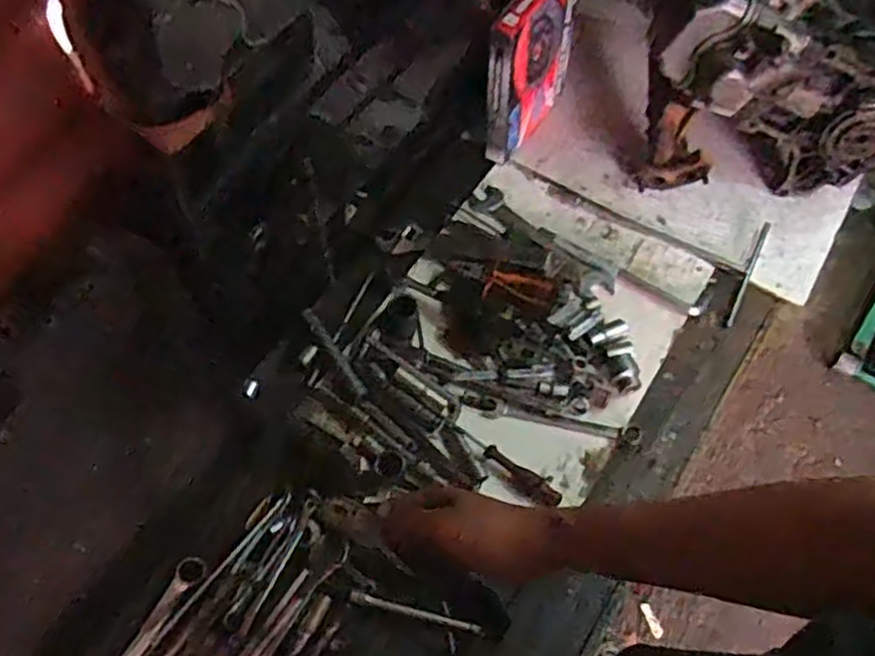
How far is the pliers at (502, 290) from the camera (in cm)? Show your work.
Opposite edges: (449, 262), (559, 301)
Actual size parallel to the image plane ≈ 15.8 cm
Size in the image = √((559 - 449)² + (301 - 262)²) = 117 px
Focal length ≈ 740 px
Distance = focal length · actual size / size in the image = 740 · 15.8 / 117 = 99.9 cm
